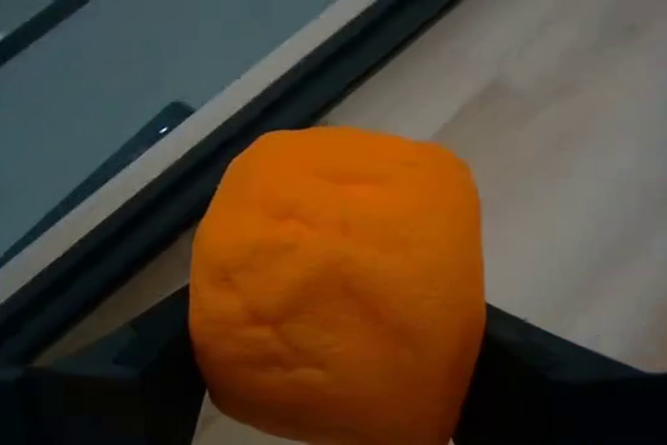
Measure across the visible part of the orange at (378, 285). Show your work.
Real span ≈ 5.6 cm
Opposite edges: (189, 285), (483, 285)
Span in pixels = 483 - 189 = 294 px
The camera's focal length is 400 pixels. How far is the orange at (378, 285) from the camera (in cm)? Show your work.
Depth = focal length × real span / span in pixels = 400 × 5.6 / 294 = 7.6 cm
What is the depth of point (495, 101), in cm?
19.0
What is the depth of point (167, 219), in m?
0.164
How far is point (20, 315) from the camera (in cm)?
15.5
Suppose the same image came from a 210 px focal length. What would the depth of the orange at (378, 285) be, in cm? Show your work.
Depth = focal length × real span / span in pixels = 210 × 5.6 / 294 = 4.0 cm
